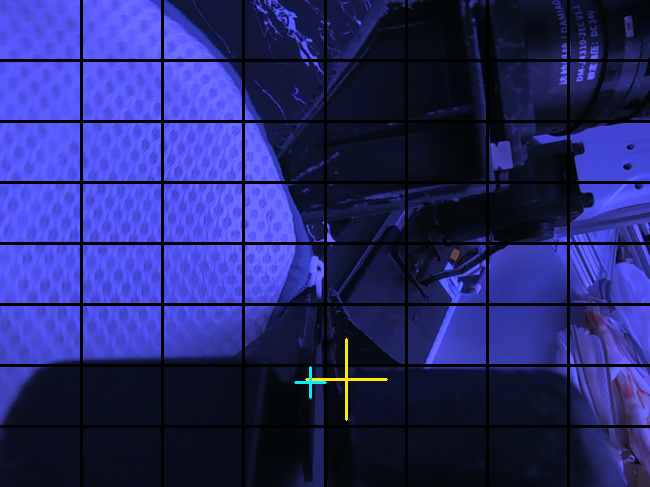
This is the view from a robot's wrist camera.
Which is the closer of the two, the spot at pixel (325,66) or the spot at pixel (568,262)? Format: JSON {"result": "spot at pixel (325,66)"}
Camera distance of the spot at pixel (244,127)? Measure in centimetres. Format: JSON {"result_cm": 12.1}
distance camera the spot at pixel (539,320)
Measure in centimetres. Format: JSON {"result_cm": 60.1}
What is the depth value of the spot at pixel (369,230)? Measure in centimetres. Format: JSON {"result_cm": 39.5}
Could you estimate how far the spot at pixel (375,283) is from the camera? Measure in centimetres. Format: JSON {"result_cm": 37.7}
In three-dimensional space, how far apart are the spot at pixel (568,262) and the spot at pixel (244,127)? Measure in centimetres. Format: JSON {"result_cm": 77.6}
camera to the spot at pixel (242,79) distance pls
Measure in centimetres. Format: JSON {"result_cm": 31.9}
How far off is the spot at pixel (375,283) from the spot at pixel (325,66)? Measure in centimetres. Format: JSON {"result_cm": 21.8}
